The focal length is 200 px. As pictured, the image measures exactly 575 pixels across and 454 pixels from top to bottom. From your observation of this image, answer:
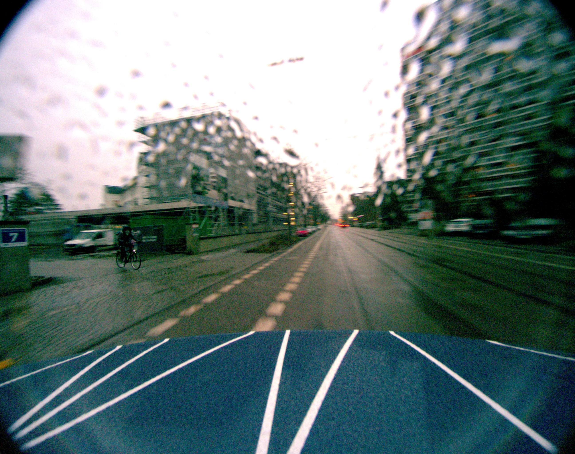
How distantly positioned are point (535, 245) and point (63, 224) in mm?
56936

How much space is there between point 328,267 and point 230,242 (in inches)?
457

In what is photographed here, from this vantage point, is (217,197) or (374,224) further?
(374,224)

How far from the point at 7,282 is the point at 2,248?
2.98ft

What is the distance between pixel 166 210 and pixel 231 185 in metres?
11.0

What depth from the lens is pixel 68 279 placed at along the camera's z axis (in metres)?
7.57

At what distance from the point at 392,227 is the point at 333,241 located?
2633cm

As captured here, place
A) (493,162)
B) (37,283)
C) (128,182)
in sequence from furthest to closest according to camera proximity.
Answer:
(128,182) > (493,162) > (37,283)

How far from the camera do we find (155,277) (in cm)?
754

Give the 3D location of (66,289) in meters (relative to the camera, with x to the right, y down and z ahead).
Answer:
(-6.85, 1.85, 6.24)

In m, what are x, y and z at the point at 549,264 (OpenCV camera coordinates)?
(8.37, 1.14, 6.48)

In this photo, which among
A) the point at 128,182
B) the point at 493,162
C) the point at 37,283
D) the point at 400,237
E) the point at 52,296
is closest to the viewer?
the point at 52,296

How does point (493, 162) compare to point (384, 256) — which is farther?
point (493, 162)

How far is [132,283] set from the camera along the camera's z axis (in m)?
6.84

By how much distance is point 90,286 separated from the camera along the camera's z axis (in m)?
6.55

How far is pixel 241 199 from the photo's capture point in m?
37.0

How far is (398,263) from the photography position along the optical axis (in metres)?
7.66

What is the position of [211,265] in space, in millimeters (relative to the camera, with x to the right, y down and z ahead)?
(-3709, 1765, 9764)

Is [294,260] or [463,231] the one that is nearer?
[294,260]

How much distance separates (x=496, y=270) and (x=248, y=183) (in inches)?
1525

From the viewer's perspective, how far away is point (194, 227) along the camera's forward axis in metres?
12.6

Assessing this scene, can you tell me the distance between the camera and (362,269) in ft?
22.8

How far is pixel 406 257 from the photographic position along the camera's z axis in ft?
28.8
